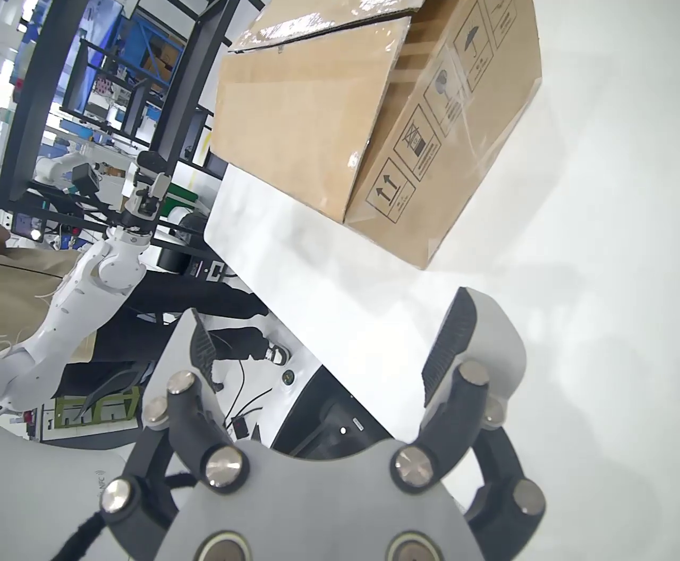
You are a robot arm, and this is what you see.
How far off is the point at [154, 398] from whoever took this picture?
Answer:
Around 80 millimetres.
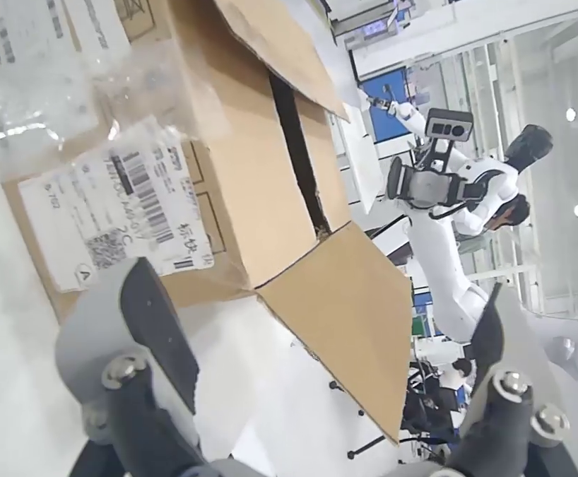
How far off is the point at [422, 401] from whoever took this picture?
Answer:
Around 2403 millimetres.
